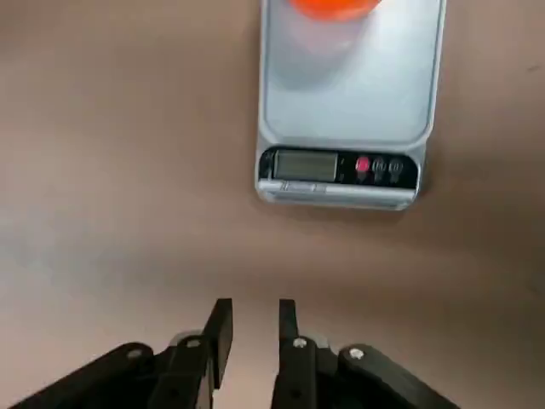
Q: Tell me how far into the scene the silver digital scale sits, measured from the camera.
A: 27.1cm
